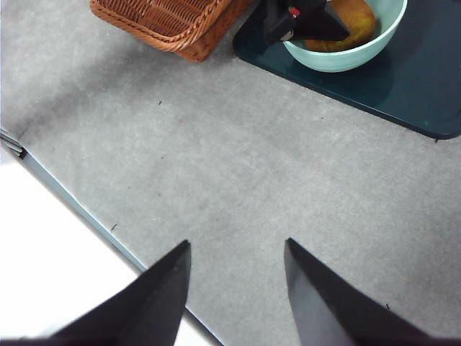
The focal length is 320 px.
<question>Would taping a card over the right half of the image leave the teal bowl at 390,11 mostly uncovered?</question>
<answer>no</answer>
<question>If this image were projected onto a see-through screen, is the teal bowl at 390,11 on the left or right for viewers on the projector's side?</question>
<answer>right</answer>
